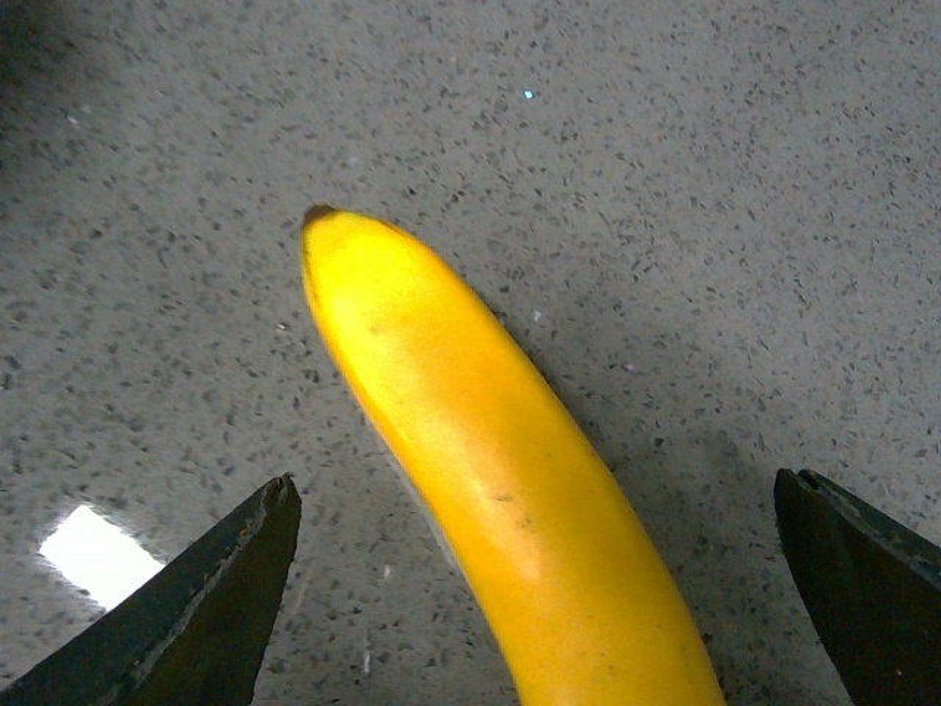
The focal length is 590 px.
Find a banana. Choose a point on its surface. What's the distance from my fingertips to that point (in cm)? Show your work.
Where the fingertips would meet: at (517, 491), depth: about 10.0 cm
Banana: at (580, 599), depth: about 10.0 cm
Forward = object depth - fingertip depth = 10.0 - 10.0 = 0.0 cm
Right of the fingertips: about 1.1 cm
Down from the fingertips: about 1.8 cm
Total distance = sqrt(forward^2 + right^2 + down^2) = sqrt(0.0^2 + 1.1^2 + 1.8^2) = 2.1 cm
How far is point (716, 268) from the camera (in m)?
0.164
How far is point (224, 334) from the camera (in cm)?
14.5
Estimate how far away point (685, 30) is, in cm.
19.0
